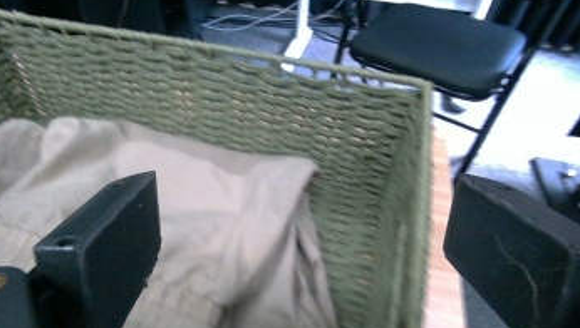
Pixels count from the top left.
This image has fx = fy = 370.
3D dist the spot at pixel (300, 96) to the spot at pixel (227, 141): 3.4 inches
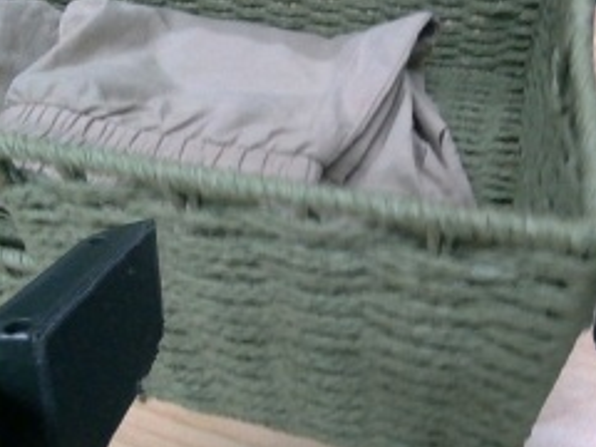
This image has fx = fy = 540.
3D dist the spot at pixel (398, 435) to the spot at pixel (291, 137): 5.6 inches
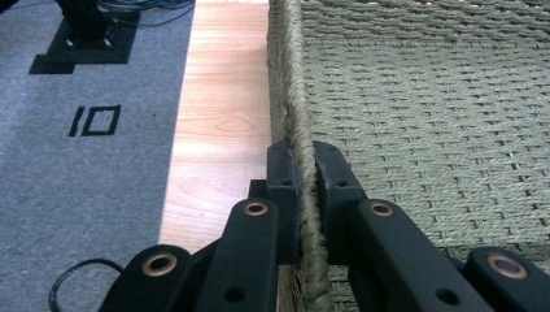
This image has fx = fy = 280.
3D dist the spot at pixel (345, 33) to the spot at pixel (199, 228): 8.7 inches
